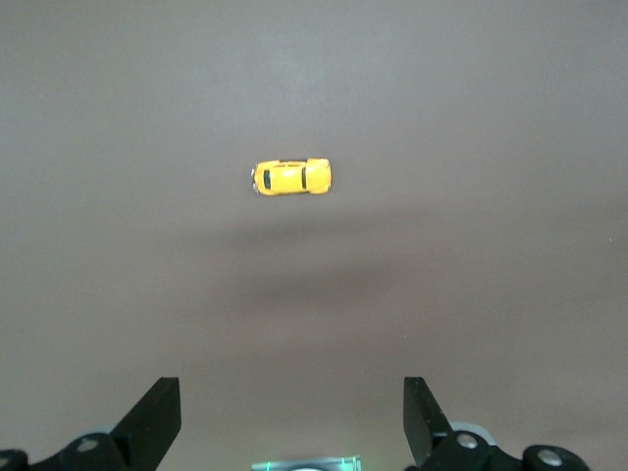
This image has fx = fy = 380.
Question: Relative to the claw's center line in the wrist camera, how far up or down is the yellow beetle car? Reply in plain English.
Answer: Roughly 114 millimeters up.

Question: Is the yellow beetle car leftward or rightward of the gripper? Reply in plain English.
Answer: For the yellow beetle car, it's left.

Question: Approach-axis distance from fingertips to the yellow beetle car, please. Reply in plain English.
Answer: 347 millimeters or so.

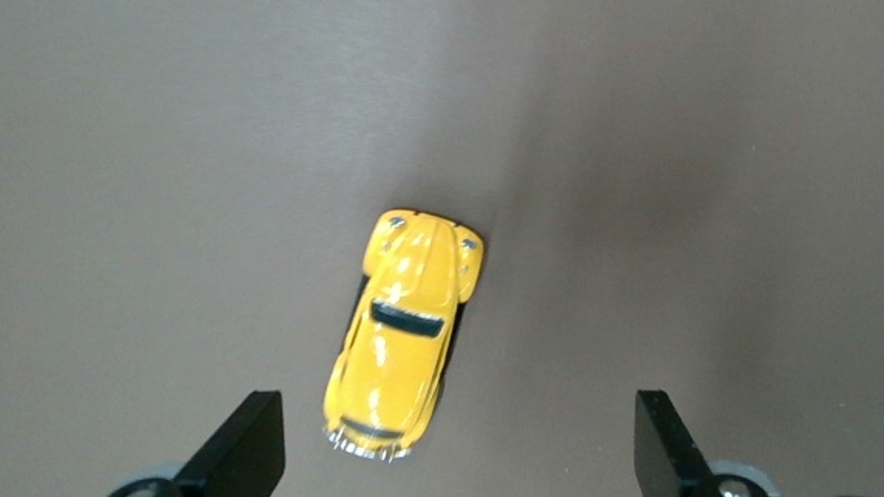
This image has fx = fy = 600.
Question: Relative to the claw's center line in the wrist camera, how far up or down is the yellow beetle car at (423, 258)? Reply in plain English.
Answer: Roughly 24 millimeters up.

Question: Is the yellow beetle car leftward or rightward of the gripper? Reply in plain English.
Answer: For the yellow beetle car, it's left.

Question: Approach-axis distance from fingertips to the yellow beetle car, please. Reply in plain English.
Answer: 70 millimeters or so.

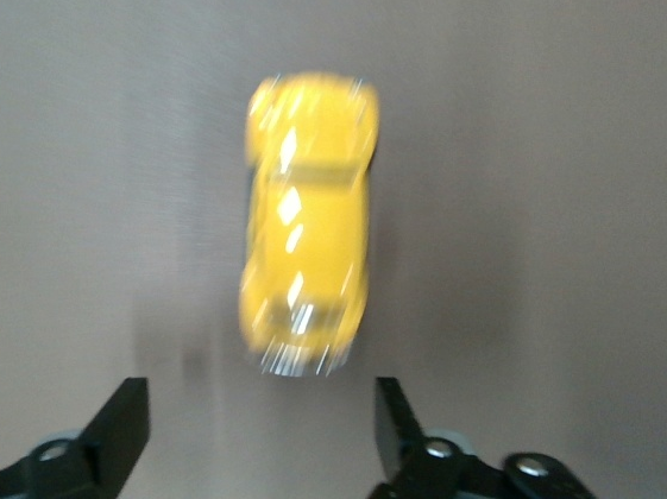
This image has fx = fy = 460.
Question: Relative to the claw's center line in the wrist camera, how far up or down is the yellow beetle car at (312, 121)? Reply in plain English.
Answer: Roughly 92 millimeters up.

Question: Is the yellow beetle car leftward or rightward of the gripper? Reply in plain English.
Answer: For the yellow beetle car, it's right.

